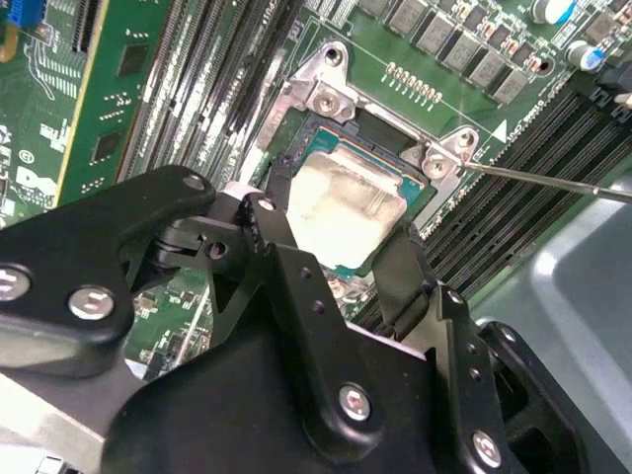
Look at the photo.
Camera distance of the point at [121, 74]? 0.109 m
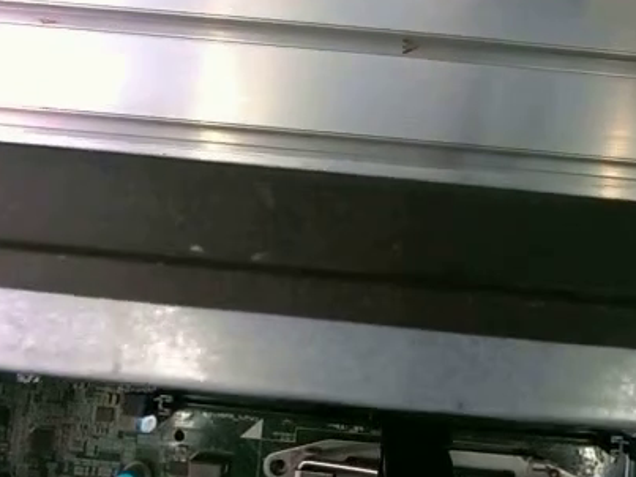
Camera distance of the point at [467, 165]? 0.223 m
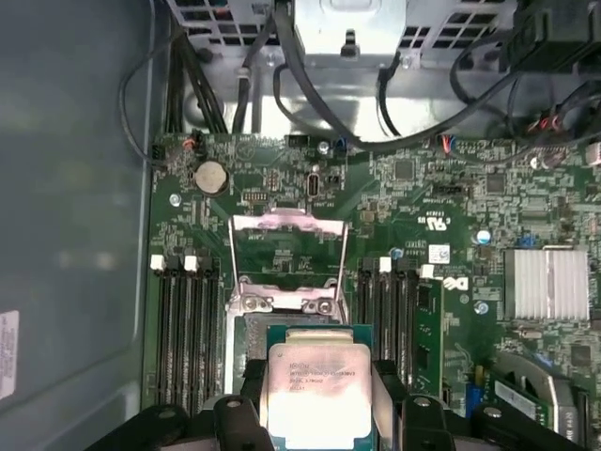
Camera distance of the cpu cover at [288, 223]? 0.236 m
